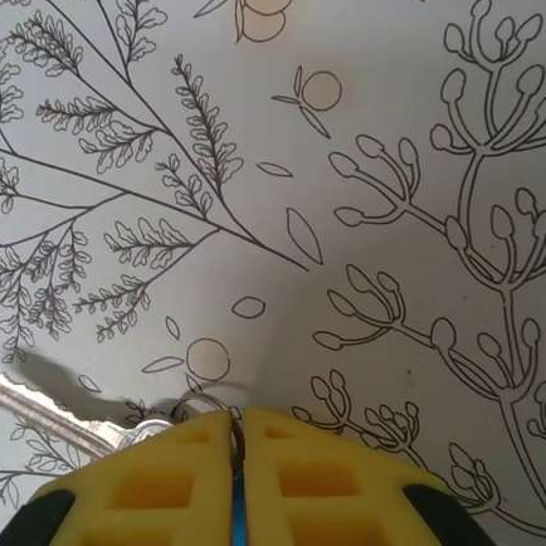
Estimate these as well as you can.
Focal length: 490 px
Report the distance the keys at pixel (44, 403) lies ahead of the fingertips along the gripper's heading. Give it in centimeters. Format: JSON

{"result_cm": 1.4}

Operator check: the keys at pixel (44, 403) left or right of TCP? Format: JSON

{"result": "left"}

